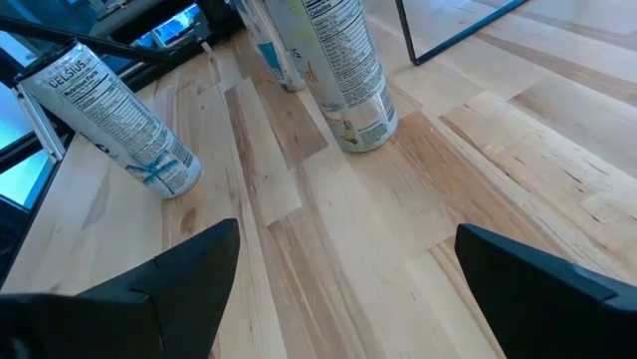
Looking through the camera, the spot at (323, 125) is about three hundred twenty-four millimetres away.
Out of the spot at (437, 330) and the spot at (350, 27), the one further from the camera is the spot at (350, 27).
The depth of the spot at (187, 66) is six hundred seventeen millimetres.
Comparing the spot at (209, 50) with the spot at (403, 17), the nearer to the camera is the spot at (403, 17).
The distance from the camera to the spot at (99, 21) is nine hundred eighty-eight millimetres.
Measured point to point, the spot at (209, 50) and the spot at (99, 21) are six hundred fifty millimetres apart.
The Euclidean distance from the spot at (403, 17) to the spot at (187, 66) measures four hundred seventy-one millimetres.
